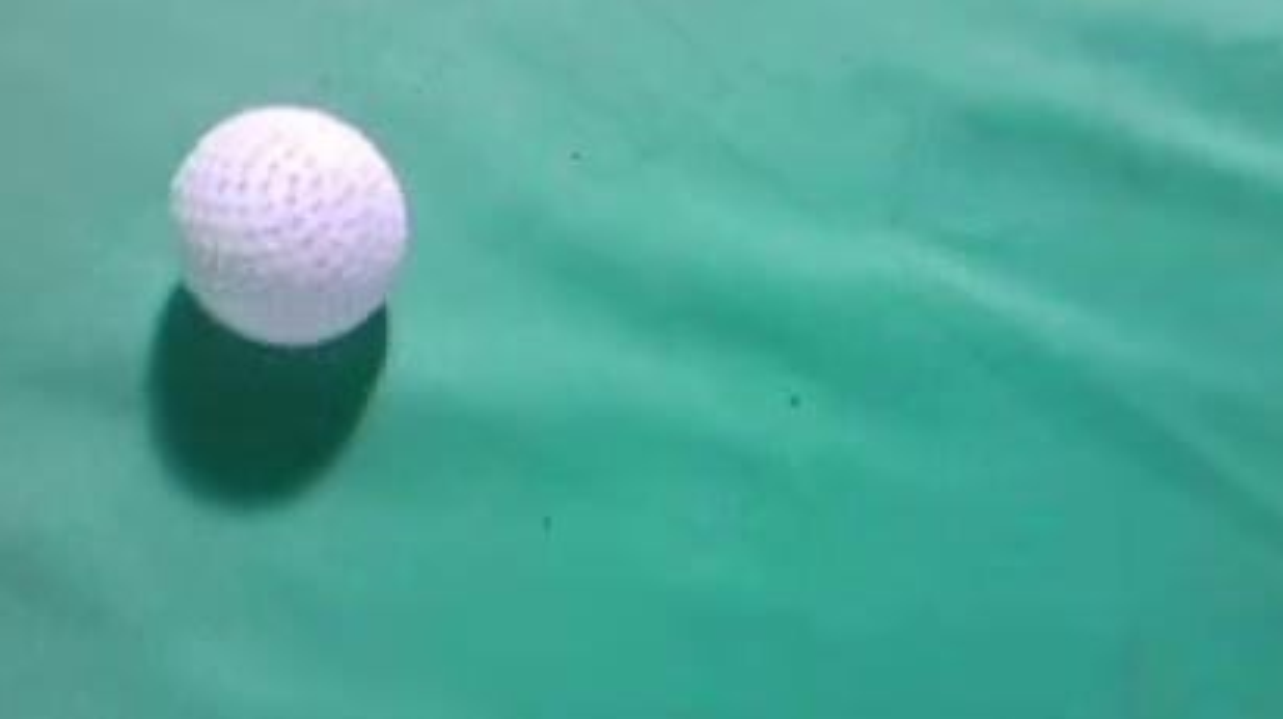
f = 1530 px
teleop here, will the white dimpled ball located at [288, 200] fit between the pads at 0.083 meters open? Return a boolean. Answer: true
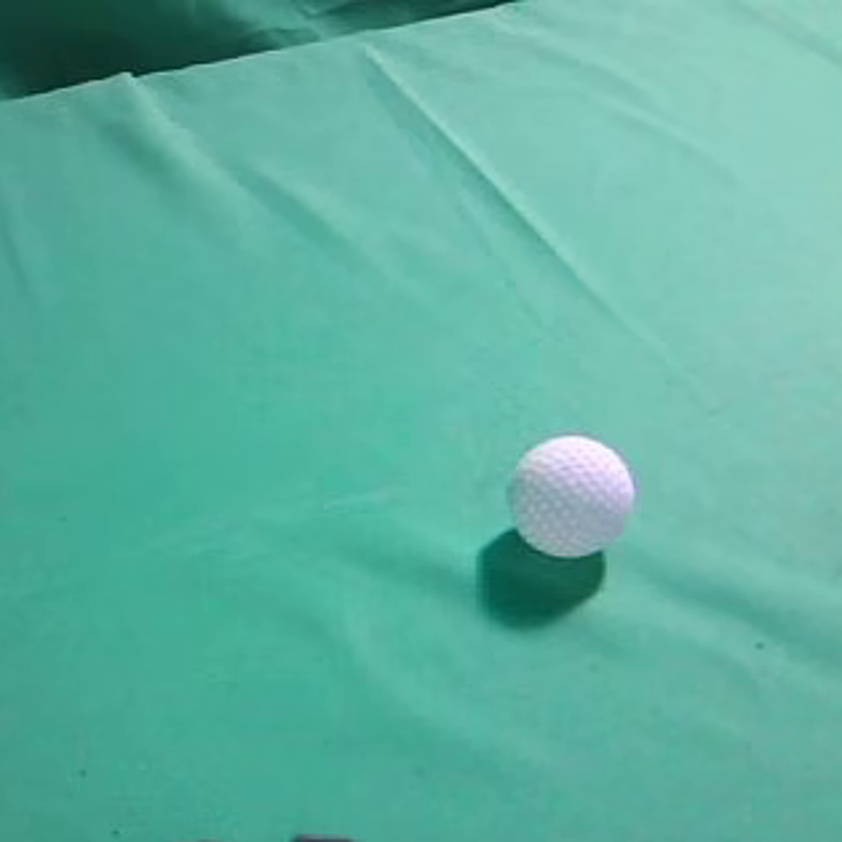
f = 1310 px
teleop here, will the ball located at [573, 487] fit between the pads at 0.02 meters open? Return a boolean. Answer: false
